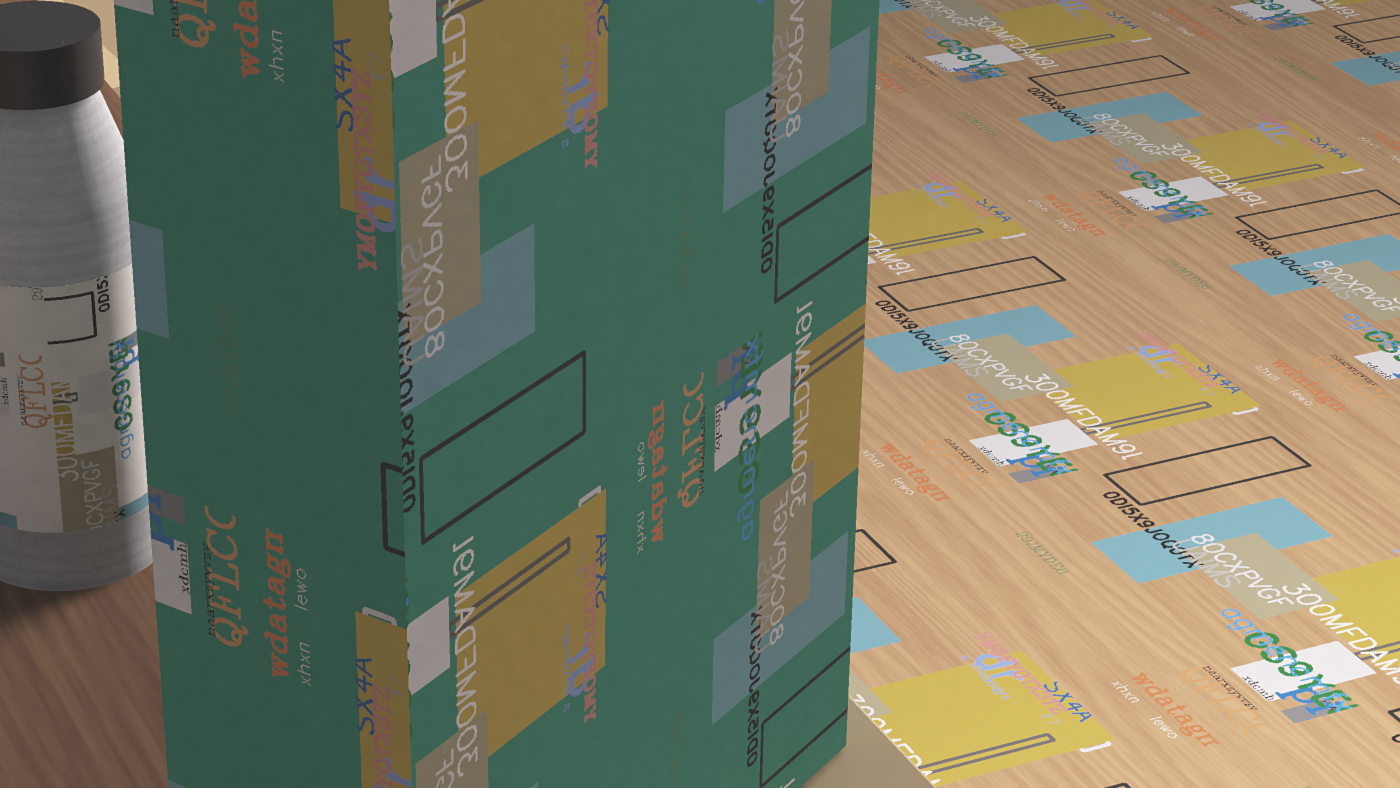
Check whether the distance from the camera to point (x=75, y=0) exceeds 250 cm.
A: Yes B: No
B
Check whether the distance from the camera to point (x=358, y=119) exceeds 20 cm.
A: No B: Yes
B
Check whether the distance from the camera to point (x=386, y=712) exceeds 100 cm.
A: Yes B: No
B
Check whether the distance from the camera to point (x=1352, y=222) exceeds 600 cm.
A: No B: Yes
A
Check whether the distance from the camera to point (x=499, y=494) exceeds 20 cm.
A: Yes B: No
A
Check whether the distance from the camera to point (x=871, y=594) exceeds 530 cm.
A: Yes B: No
B
